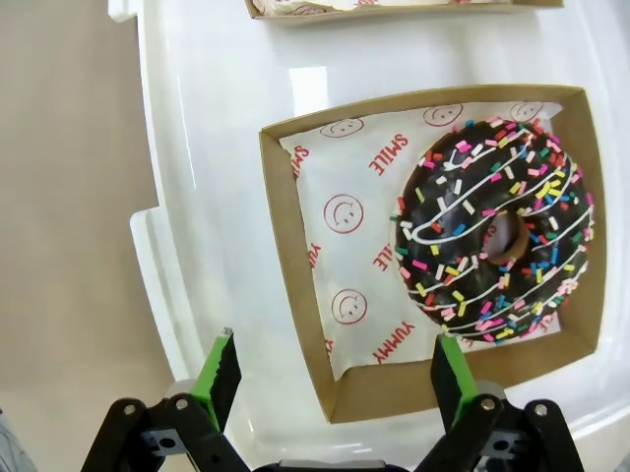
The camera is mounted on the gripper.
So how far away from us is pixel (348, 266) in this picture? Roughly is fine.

163 millimeters

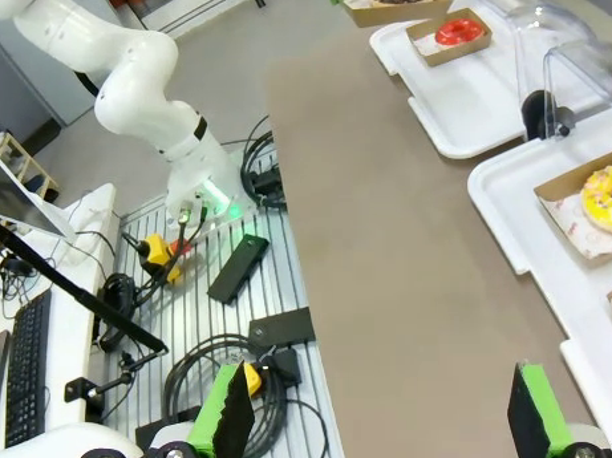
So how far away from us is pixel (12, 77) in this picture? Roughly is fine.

4122 millimeters

